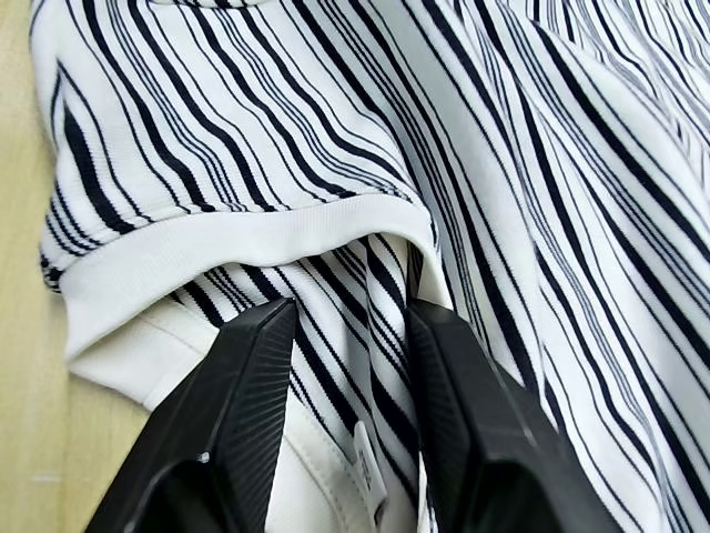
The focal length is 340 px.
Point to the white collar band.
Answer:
(222, 251)

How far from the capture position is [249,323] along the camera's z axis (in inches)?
3.01

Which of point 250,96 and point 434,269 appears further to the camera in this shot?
point 250,96

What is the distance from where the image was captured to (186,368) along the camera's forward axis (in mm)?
93

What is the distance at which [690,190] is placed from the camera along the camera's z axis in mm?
113

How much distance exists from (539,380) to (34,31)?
198 millimetres

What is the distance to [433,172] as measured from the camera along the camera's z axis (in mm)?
109

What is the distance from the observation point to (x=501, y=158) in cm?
10.4

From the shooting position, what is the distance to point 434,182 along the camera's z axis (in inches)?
4.28

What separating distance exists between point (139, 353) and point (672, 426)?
16.2 centimetres

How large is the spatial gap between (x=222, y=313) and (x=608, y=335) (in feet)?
0.40

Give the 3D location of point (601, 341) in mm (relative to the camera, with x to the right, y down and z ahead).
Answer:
(79, 18, 108)

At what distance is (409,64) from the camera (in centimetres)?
11.6

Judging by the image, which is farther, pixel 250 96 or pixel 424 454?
pixel 250 96

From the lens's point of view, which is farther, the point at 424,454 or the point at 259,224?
the point at 259,224

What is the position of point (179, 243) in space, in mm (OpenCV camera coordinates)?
(-49, -12, 95)

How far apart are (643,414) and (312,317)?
4.23 inches

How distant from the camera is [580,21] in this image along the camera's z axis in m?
0.16
